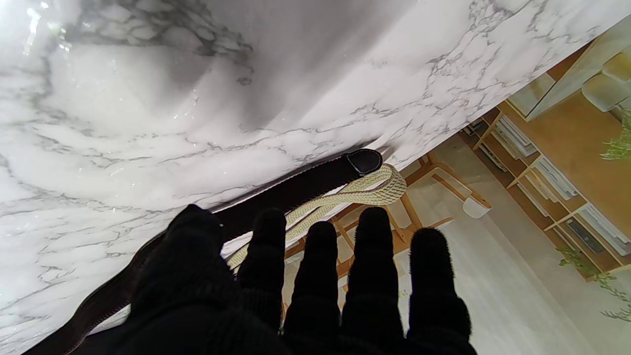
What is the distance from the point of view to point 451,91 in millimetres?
279

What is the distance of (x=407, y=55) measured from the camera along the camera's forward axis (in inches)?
7.26

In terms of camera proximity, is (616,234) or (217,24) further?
(616,234)

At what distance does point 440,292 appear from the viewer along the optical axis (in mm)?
104

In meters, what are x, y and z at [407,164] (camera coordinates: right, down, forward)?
(0.168, -0.041, 0.463)

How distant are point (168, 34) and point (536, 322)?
72.7cm

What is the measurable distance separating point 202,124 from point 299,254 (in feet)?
2.11

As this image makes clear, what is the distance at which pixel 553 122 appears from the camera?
601 millimetres

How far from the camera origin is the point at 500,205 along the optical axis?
59.6cm

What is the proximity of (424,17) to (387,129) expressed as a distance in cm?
13.1

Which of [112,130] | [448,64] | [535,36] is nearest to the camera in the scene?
[112,130]

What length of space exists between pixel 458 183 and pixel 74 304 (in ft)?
2.33

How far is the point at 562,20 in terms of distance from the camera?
25.5 cm

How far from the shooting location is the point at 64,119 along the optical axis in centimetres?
10.7

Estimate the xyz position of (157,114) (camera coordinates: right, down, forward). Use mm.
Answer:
(-73, -35, 128)

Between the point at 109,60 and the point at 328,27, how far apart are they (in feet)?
0.31

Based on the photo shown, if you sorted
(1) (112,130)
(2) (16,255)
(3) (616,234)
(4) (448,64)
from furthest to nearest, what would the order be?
(3) (616,234)
(4) (448,64)
(2) (16,255)
(1) (112,130)

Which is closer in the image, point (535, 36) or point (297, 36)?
point (297, 36)

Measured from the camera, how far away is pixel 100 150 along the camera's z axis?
0.13 meters

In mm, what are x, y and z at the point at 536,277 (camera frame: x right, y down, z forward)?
(459, 181, 540)

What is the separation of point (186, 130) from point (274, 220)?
7.0 centimetres

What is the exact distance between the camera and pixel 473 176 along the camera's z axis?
62.8 cm

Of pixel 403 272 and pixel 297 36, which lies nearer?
pixel 297 36
